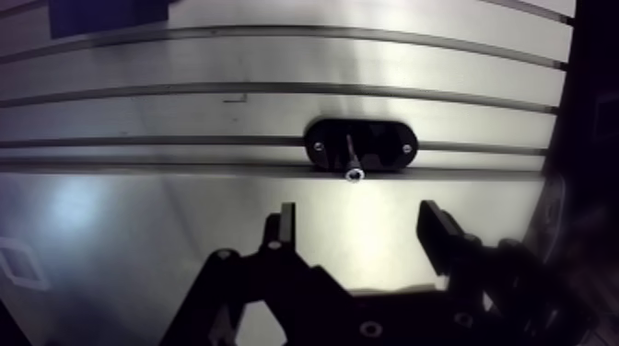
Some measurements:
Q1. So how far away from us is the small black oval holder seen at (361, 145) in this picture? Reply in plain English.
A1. The small black oval holder seen at (361, 145) sits about 11.8 in away.

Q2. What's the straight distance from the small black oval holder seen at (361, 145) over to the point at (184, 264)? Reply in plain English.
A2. roughly 9.2 in

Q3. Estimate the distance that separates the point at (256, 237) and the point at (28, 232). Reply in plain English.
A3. Around 12.0 in.

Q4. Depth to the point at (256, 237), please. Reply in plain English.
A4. It's roughly 14.0 in from the lens.

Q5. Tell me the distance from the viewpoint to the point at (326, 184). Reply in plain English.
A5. Close to 12.9 in.

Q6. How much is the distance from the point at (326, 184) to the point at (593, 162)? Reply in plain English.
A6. Estimated: 73.4 in.

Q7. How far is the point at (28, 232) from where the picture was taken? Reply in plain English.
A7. About 14.1 in from the camera.

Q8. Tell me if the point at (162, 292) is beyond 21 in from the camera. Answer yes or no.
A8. no

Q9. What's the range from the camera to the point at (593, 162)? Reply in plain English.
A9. Roughly 54.1 in.

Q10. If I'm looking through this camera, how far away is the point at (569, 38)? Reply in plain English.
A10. Depth: 10.3 in.

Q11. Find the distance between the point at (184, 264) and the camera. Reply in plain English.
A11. 14.8 in from the camera.

